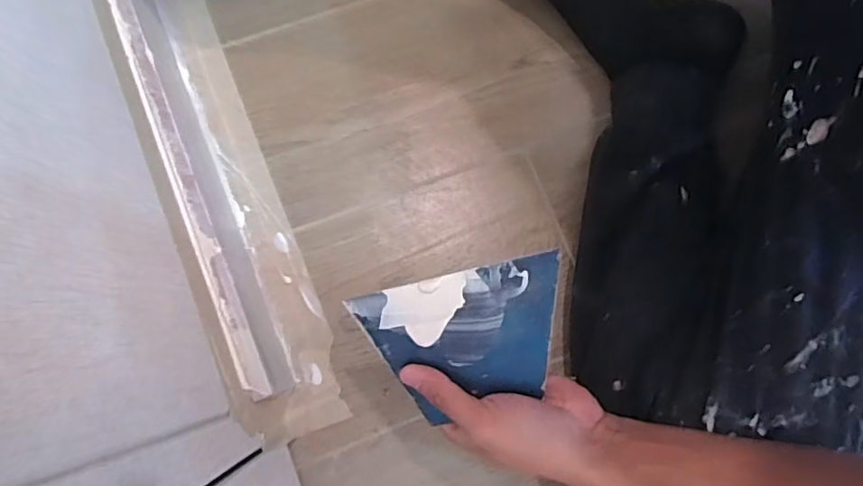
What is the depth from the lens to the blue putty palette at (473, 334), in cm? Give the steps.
Opposite edges: (345, 306), (561, 255)
Physical size parallel to the image plane ≈ 14.9 cm
Apparent size = √((561 - 345)² + (306 - 255)²) = 222 px
Focal length ≈ 570 px
Distance = focal length × physical size / apparent size = 570 × 14.9 / 222 = 38.3 cm
